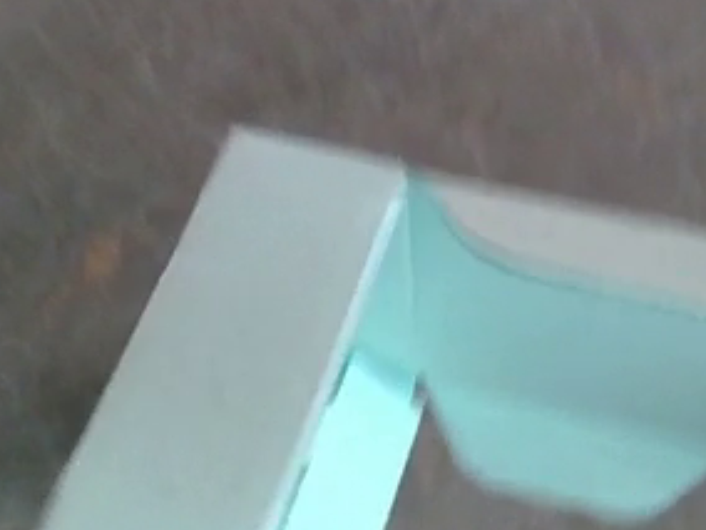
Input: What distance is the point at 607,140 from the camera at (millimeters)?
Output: 545
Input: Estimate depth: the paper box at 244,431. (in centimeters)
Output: 17.8
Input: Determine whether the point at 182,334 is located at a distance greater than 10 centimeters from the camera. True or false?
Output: true
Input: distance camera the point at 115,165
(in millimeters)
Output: 341
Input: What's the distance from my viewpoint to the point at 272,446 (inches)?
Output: 6.9
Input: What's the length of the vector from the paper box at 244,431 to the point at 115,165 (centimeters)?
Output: 18.6
